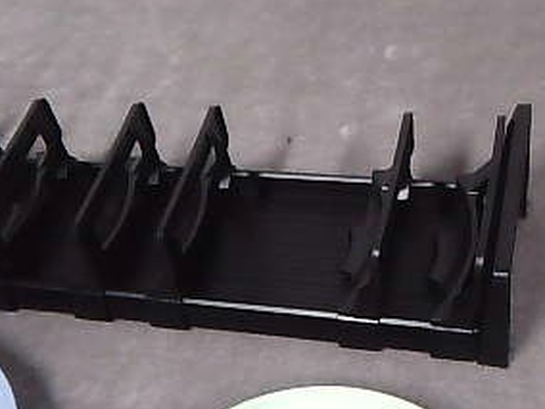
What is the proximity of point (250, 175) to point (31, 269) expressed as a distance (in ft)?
0.490

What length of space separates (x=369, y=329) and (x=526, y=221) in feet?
0.403

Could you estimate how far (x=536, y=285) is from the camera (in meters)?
0.477

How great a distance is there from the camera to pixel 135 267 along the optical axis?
533 mm

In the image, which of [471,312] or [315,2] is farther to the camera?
[315,2]

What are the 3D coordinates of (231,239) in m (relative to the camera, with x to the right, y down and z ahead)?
(-0.026, 0.022, 0.537)

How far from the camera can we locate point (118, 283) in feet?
1.720

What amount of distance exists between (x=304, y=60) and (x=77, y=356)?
277 mm

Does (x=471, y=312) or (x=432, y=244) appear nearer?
(x=471, y=312)

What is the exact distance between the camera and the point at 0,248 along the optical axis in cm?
53.3

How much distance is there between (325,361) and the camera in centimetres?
47.1

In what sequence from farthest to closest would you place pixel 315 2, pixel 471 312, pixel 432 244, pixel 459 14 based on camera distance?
pixel 315 2 → pixel 459 14 → pixel 432 244 → pixel 471 312

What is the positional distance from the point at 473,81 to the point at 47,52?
13.35 inches

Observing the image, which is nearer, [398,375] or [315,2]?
[398,375]

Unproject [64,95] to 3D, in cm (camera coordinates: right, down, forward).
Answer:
(-15.7, -8.2, 67.4)

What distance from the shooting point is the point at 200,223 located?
527mm

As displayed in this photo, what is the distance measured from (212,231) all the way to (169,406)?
11.9 centimetres

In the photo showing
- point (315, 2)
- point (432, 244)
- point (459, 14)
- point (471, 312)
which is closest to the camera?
point (471, 312)

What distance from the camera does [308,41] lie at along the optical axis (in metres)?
0.662

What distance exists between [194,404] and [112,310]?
0.277 feet

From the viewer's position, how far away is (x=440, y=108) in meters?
0.587

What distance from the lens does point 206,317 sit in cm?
49.6

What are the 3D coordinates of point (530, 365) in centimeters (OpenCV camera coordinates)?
(13.5, 8.4, 44.4)
